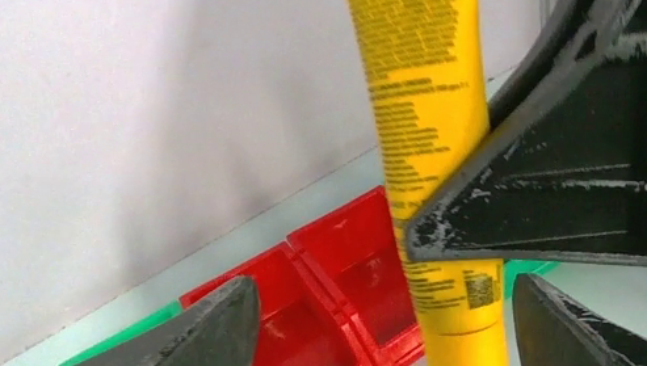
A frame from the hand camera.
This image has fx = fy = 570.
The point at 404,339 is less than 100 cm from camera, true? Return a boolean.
True
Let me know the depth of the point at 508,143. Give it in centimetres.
16.0
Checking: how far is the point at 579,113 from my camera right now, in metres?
0.151
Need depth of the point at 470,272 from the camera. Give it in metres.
0.180
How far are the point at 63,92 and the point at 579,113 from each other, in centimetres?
58.3
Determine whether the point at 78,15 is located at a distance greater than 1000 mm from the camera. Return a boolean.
False
